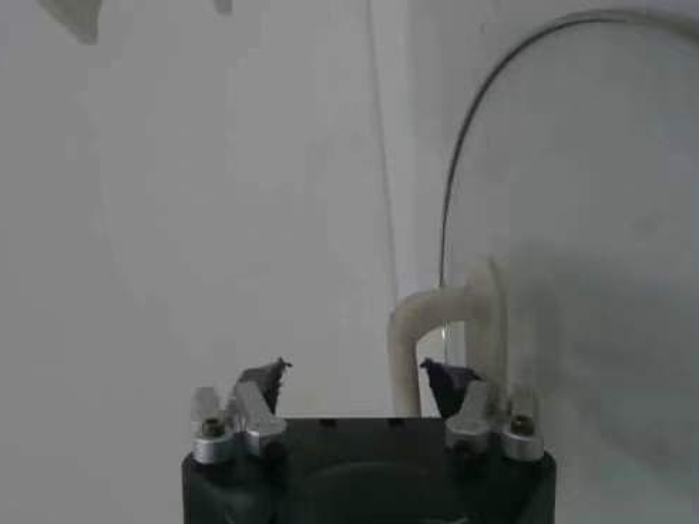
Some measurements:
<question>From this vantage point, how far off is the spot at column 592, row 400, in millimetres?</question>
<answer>I'd estimate 183 mm.</answer>
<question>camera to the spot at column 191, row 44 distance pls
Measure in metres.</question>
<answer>Depth: 0.489 m.</answer>
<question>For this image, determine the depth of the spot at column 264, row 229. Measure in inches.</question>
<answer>It's about 20.7 in away.</answer>
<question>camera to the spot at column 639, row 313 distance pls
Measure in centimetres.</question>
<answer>About 15.4 cm from the camera.</answer>
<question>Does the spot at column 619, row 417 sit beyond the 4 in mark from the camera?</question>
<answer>Yes</answer>
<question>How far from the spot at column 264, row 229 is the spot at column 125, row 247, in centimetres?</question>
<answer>My estimate is 15.0 cm.</answer>
